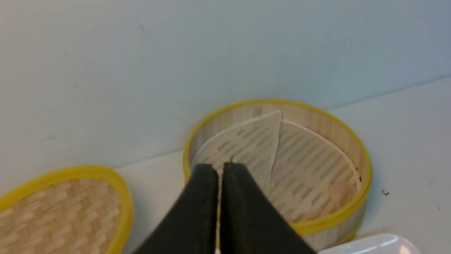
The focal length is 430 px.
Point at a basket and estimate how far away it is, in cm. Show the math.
Location: (300, 150)
Endpoints: (205, 118), (365, 204)
Apparent size = sqrt((365 - 205)^2 + (204 - 118)^2) = 182 px
Actual size ≈ 25.9 cm
Depth = focal length * actual size / apparent size = 430 * 25.9 / 182 = 61.2 cm
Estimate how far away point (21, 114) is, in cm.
57.1
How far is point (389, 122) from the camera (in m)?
0.764
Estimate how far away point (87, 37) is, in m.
0.543
